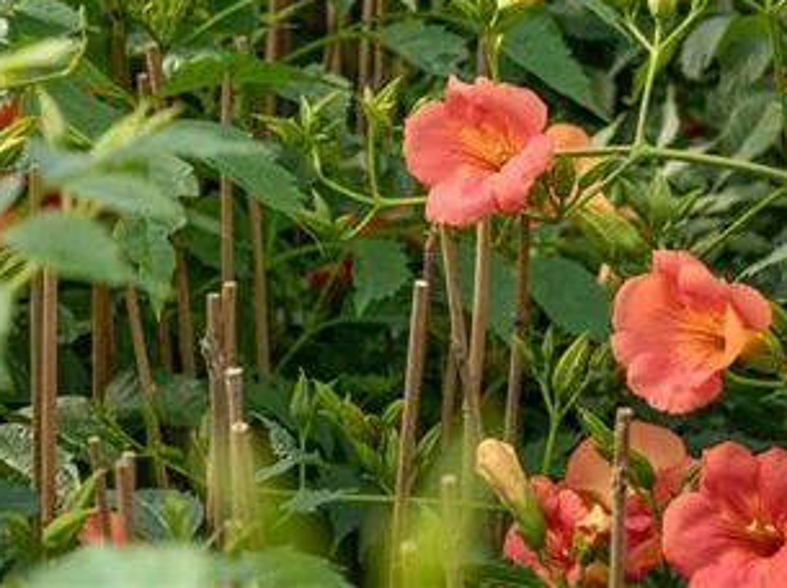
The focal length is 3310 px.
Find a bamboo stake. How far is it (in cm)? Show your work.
Location: (408, 416)
Edge pixels: (393, 584), (421, 279)
Size in the image = √((421 - 393)² + (584 - 279)²) = 306 px
Real size ≈ 13.1 cm
Depth = focal length · real size / size in the image = 3310 · 13.1 / 306 = 141.7 cm
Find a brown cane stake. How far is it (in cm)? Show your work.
Location: (47, 401)
Edge pixels: (42, 529), (47, 272)
Size in the image = √((47 - 42)² + (529 - 272)²) = 257 px
Real size ≈ 10.8 cm
Depth = focal length · real size / size in the image = 3310 · 10.8 / 257 = 139.1 cm
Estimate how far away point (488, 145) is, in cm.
146.4
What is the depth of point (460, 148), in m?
1.468
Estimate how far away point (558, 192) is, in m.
1.474
